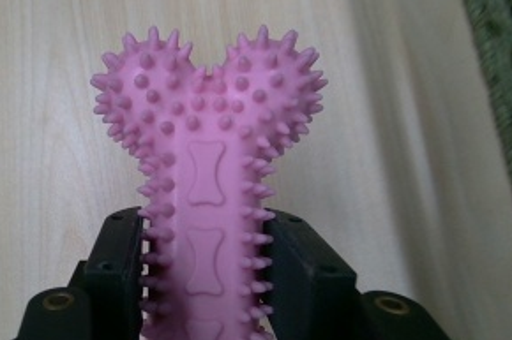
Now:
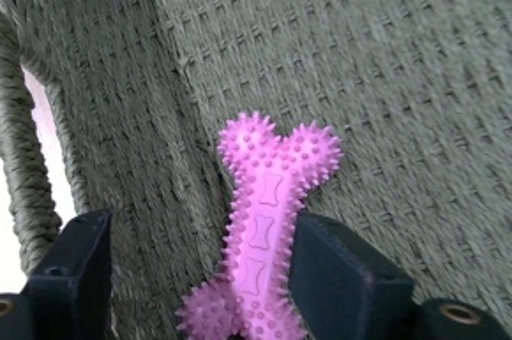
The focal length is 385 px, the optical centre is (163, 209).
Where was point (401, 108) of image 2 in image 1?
out of view
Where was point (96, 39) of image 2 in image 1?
out of view
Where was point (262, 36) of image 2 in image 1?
out of view
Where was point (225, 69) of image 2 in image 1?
out of view
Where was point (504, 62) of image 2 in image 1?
out of view
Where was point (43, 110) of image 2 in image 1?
out of view
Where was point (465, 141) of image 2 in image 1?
out of view
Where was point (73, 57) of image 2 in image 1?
out of view
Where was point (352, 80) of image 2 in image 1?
out of view
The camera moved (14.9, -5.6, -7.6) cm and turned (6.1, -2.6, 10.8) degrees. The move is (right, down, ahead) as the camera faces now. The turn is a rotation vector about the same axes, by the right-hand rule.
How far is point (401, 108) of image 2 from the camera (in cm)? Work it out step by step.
Same point in image 1: out of view, so can't triangulate
Depth ≈ 19.9 cm
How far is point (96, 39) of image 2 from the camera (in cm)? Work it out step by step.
Same point in image 1: out of view, so can't triangulate
Depth ≈ 24.7 cm
